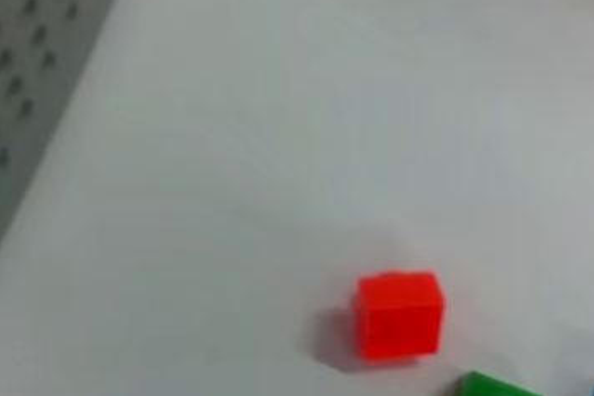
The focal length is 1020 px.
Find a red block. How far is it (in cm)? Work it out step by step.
Location: (398, 302)
Endpoints: (399, 272), (399, 359)
Size in the image = 359 - 272 = 87 px
Physical size ~ 1.8 cm
Depth = focal length * physical size / size in the image = 1020 * 1.8 / 87 = 21.1 cm
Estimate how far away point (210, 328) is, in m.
0.22
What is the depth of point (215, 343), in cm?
21.6
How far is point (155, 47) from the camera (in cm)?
22.8
